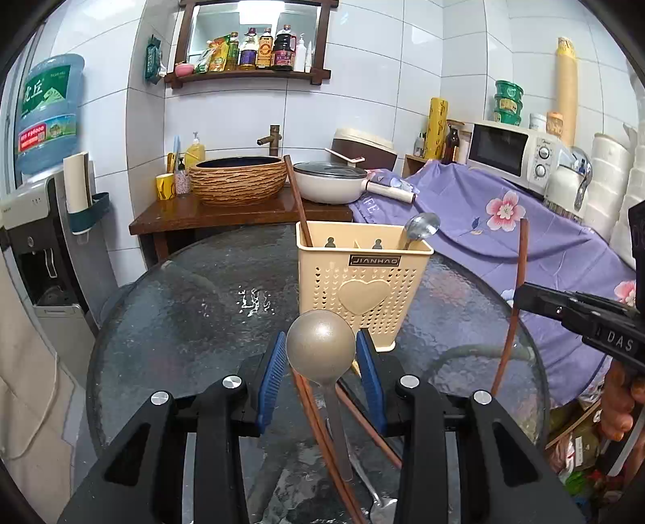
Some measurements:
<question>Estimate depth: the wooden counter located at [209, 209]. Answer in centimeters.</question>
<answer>about 78.3 centimetres</answer>
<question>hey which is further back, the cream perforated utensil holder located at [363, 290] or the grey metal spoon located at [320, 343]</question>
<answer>the cream perforated utensil holder</answer>
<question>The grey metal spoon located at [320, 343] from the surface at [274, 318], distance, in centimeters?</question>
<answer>about 26.2 centimetres</answer>
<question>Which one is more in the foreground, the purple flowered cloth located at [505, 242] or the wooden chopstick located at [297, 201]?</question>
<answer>the wooden chopstick</answer>
